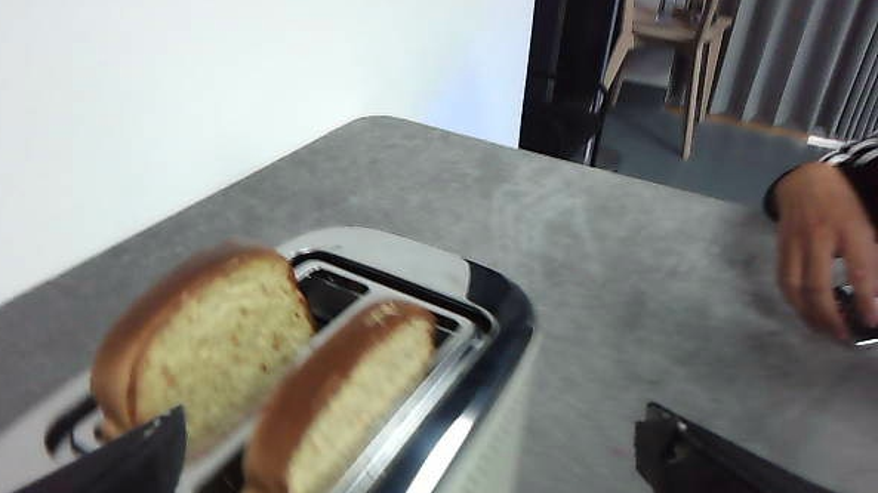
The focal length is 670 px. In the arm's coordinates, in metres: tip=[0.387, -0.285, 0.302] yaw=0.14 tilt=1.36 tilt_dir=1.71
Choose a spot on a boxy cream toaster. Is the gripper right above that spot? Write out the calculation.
Boxy cream toaster: at (375, 483)
Spot straight below the gripper: below the picture
Offset right in the picture: about -0.015 m
Offset up in the picture: about 0.075 m
Picture right, in the arm's axes = (cos(yaw), sin(yaw)) = (cos(0.14), sin(0.14)) = (0.990, 0.140)
Picture up, in the arm's axes = (-sin(yaw), cos(yaw)) = (-0.140, 0.990)
Move = offset right * picture right + offset up * picture up = -0.015 * (0.990, 0.140) + 0.075 * (-0.140, 0.990) = (-0.025, 0.072) m
Goal = tip + move = (0.387, -0.285) + (-0.025, 0.072) = (0.362, -0.213) m
Length of the move = sqrt((-0.025)^2 + 0.072^2) = 0.076 m
Lined up (within 0.02 m)? 0.076 >= 0.02, so no
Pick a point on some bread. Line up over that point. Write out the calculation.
Bread: at (205, 350)
Spot straight below the gripper: below the picture
Offset right in the picture: about -0.088 m
Offset up in the picture: about 0.129 m
Picture right, in the arm's axes = (cos(yaw), sin(yaw)) = (cos(0.14), sin(0.14)) = (0.990, 0.140)
Picture up, in the arm's axes = (-sin(yaw), cos(yaw)) = (-0.140, 0.990)
Move = offset right * picture right + offset up * picture up = -0.088 * (0.990, 0.140) + 0.129 * (-0.140, 0.990) = (-0.105, 0.115) m
Goal = tip + move = (0.387, -0.285) + (-0.105, 0.115) = (0.282, -0.170) m
Length of the move = sqrt((-0.105)^2 + 0.115^2) = 0.156 m
Already lined up (within 0.02 m)? 0.156 >= 0.02, so no
